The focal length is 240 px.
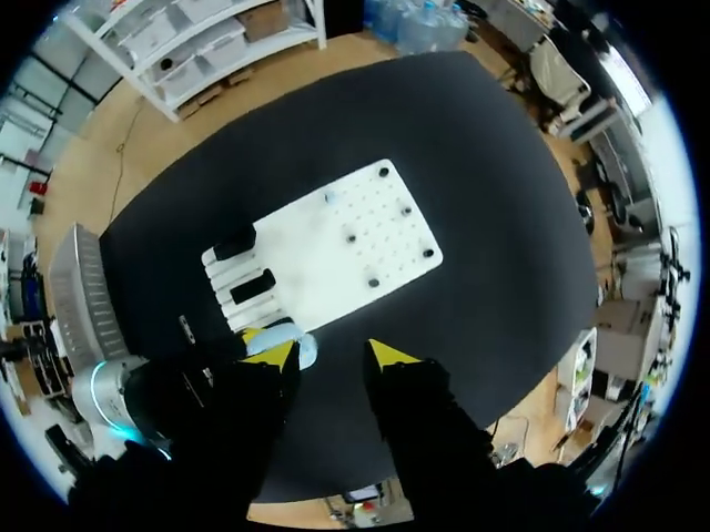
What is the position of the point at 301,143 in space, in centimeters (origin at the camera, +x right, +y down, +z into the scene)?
(-5.7, -16.6, 30.6)

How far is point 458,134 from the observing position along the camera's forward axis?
12.03 inches

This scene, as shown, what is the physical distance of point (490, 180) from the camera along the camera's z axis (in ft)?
0.988

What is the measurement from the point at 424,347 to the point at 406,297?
7.6 centimetres

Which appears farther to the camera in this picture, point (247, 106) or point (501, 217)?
point (247, 106)

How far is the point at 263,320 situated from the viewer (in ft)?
0.936

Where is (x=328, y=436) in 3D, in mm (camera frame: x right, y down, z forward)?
(-18, 268, 279)

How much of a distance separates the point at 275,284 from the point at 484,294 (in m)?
0.289

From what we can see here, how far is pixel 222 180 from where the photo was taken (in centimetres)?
30.5

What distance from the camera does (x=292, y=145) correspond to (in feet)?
1.005

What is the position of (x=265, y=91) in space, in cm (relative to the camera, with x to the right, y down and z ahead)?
(-46.0, -102.8, 112.0)

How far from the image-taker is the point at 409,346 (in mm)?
288

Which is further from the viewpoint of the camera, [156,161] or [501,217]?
[156,161]

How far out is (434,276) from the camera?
29.3cm

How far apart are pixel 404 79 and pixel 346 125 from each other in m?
0.159

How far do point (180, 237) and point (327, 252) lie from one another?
0.232 metres

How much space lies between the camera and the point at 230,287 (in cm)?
28.8

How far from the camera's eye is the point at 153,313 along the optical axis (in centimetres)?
29.1

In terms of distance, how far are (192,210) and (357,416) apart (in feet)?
1.286

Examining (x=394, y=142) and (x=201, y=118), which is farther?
(x=201, y=118)

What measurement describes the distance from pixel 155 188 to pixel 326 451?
0.526 meters
